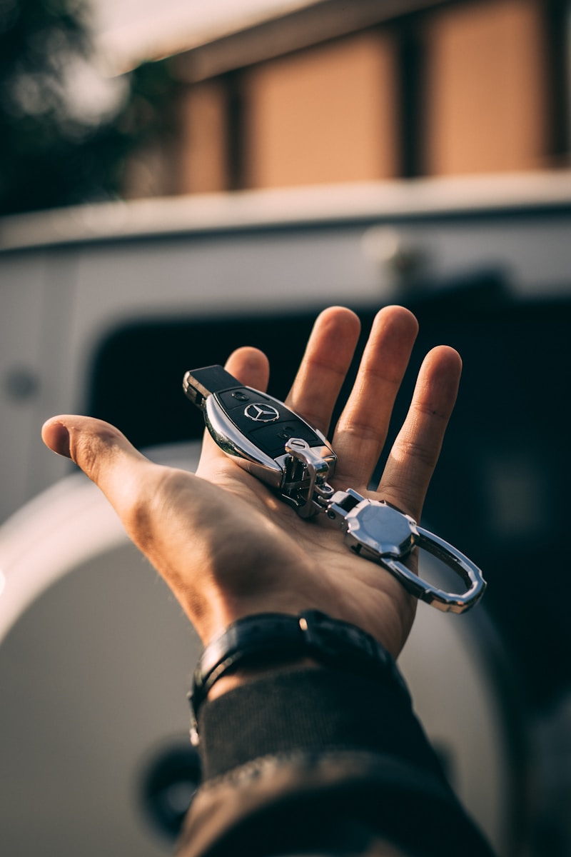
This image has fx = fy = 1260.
larger camera distance the black watch strap seen at <291, 646> or the car key fob seen at <263, 436> = the car key fob
distance camera to the silver metal clasp seen at <399, 543> = 499 millimeters
the keychain seen at <310, 487> depth (from camera) = 519 millimeters
greater longest dimension the keychain seen at <310, 487> vs the car key fob seen at <263, 436> = the keychain
the black watch strap seen at <291, 646> width estimate = 17 millimeters
estimated width of the car key fob seen at <263, 436> = 32 millimeters
